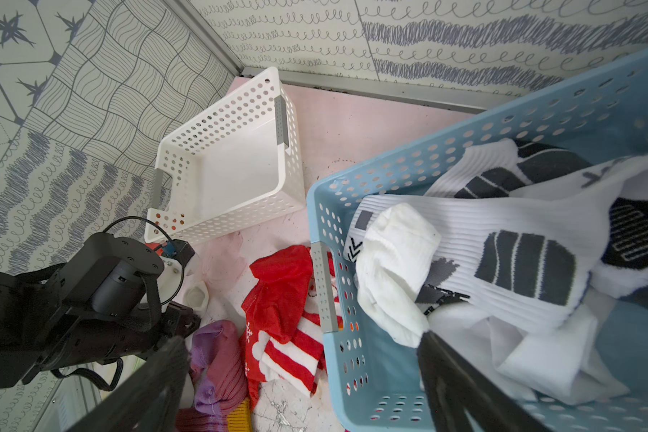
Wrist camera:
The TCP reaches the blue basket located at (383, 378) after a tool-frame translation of 84 millimeters right, 165 millimeters down and 87 millimeters forward.
